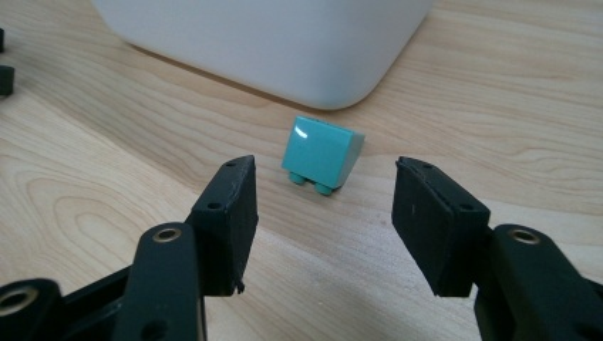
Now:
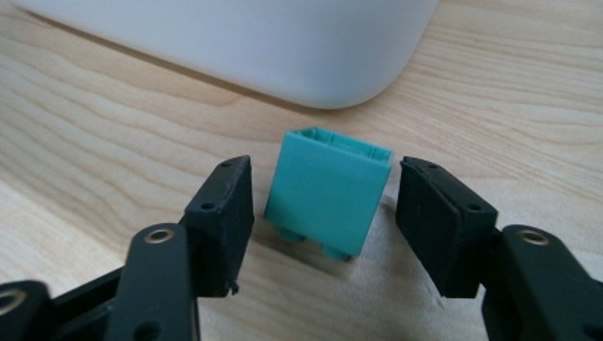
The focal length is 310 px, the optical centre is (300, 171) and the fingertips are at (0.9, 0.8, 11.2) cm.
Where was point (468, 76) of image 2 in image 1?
[425, 92]
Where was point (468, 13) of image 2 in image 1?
[432, 51]
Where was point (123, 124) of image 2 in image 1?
[194, 117]
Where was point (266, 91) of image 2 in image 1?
[286, 97]
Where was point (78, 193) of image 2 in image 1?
[167, 156]
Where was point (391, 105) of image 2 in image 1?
[370, 109]
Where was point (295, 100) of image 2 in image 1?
[304, 103]
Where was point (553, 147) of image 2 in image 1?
[474, 137]
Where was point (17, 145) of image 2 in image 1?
[129, 128]
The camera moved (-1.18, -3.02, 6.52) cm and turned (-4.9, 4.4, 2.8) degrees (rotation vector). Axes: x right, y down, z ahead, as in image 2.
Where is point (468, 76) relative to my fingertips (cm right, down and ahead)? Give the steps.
Same point in image 1: (425, 92)
Lens distortion: small
Corrected for the turn = (425, 92) rotated by (4.9, -4.4, -2.8) degrees = (396, 60)
Parallax in x = 396 - 468 = -72 px
Pixels from centre = 396 - 300 = 96 px
Depth = (focal length * move right - pixels from centre * move ahead) / parallax = (310 * (-1.18) - 96 * 6.52) / (-72) = (-365.8 - 625.92) / (-72) = -991.72 / (-72) = 13.8 cm
Right of the camera = (x - centre x) * depth / focal length = (468 - 300) * 13.8 / 310 = 7.5 cm
Down from the camera = (y - centre y) * depth / focal length = (76 - 171) * 13.8 / 310 = -4.2 cm
Offset = (right, down, depth) - fingertips = (7.5, -4.2, 13.8) - (0.9, 0.8, 11.2) = (6.6, -5.0, 2.6) cm
Between the fingers? no
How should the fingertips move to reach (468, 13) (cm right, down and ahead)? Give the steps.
Same point in image 1: (432, 51)
Lens distortion: small
Corrected for the turn = (432, 51) rotated by (4.9, -4.4, -2.8) degrees = (402, 18)
Parallax in x = 402 - 468 = -66 px
Pixels from centre = 402 - 300 = 102 px
Depth = (focal length * move right - pixels from centre * move ahead) / parallax = (310 * (-1.18) - 102 * 6.52) / (-66) = (-365.8 - 665.04) / (-66) = -1030.84 / (-66) = 15.6 cm
Right of the camera ~ 8.6 cm
Down from the camera ~ -8.1 cm
Offset = (right, down, depth) - fingertips = (8.6, -8.1, 15.6) - (0.9, 0.8, 11.2) = (7.7, -8.9, 4.4) cm
Between the fingers? no
